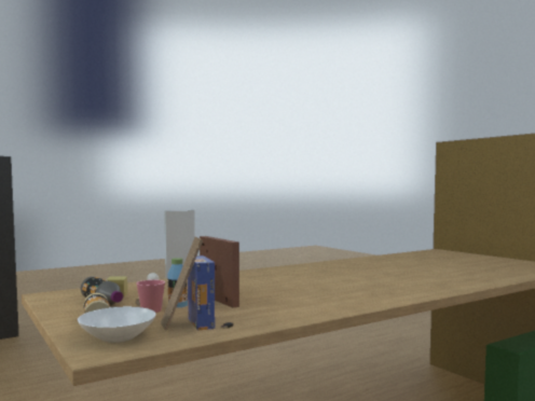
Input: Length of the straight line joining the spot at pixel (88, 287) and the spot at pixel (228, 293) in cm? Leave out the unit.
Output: 39
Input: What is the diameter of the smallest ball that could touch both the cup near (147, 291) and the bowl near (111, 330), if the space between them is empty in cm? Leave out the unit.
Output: 11
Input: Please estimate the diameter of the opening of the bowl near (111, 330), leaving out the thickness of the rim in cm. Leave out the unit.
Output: 16
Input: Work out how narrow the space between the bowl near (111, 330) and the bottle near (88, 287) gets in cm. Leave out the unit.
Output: 16
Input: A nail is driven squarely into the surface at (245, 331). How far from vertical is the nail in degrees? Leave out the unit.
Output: 2
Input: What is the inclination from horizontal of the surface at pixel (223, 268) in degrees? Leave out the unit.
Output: 90
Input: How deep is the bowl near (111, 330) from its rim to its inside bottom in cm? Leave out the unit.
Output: 4
